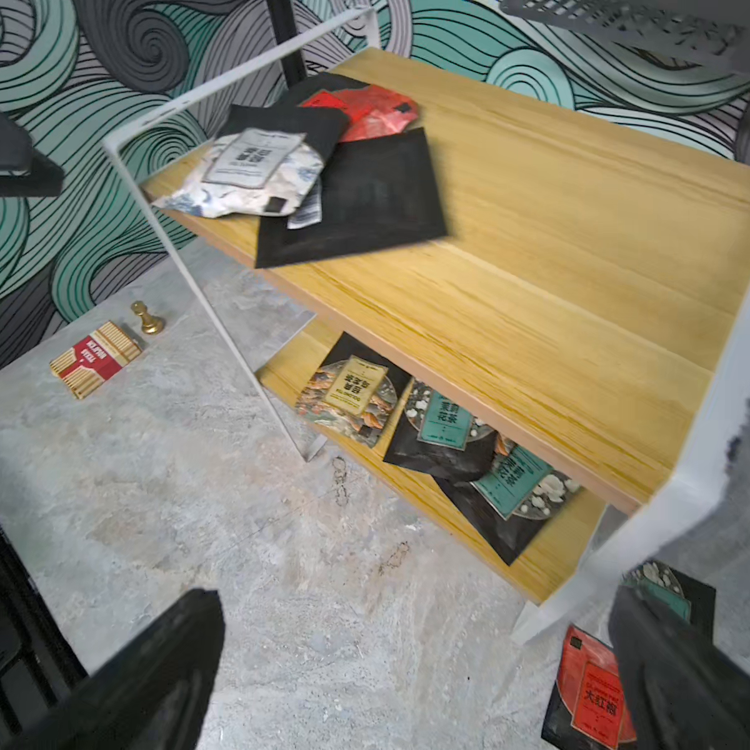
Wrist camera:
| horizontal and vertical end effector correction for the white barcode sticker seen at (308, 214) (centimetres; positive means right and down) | [-5, -6] |
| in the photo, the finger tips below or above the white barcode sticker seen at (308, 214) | below |
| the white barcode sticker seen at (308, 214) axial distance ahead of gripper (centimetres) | 15 |
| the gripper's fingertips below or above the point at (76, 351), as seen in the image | below |
